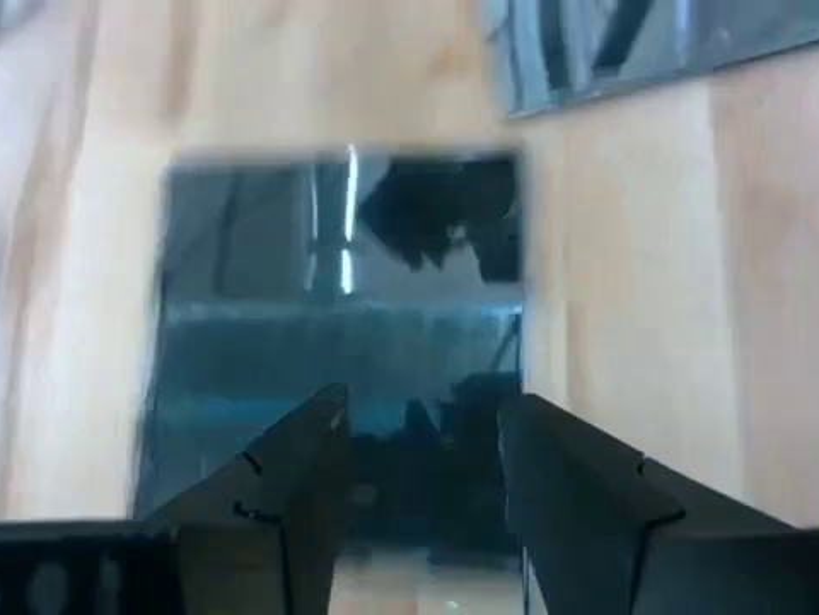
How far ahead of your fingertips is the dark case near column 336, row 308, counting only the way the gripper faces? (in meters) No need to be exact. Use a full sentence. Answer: The axial distance from the jaws to the dark case near column 336, row 308 is 0.08 meters.
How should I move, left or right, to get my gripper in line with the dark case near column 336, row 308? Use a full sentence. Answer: With the gripper as reference, the dark case near column 336, row 308 sits to the left.
